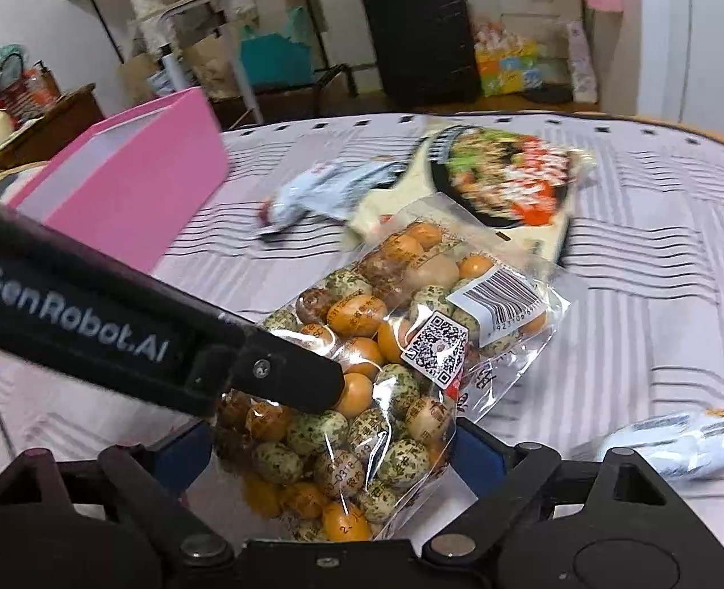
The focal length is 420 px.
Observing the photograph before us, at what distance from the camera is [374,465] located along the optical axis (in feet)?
0.397

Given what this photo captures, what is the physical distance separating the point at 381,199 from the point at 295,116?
4.507ft

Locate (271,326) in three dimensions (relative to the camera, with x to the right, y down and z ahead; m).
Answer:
(-0.033, 0.012, 0.153)

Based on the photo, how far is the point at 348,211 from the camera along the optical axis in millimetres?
312

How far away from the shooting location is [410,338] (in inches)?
5.35

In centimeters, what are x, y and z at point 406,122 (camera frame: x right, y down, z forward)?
(5.3, -19.6, 45.5)

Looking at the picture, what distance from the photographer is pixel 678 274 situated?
0.227 meters

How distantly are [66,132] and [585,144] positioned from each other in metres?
1.458

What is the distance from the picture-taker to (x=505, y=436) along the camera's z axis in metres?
0.190

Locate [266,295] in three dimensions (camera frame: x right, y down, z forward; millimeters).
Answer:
(-68, 0, 296)

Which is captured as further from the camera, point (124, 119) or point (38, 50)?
point (38, 50)

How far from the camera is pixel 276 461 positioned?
123mm

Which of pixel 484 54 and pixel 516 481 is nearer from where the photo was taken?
pixel 516 481

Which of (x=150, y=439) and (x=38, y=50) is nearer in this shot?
(x=150, y=439)

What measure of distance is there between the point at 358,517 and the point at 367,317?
0.214 ft

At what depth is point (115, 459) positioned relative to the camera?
74 millimetres

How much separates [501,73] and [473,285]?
1.646 meters

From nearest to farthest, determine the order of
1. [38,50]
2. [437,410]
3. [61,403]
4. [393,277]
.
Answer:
[437,410] < [393,277] < [61,403] < [38,50]

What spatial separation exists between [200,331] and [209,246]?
30.3 centimetres

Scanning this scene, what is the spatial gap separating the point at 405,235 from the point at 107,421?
23.1cm

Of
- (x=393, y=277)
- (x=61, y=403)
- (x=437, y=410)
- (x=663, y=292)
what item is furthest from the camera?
(x=61, y=403)

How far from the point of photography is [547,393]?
0.658 feet

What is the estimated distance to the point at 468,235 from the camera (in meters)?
0.172
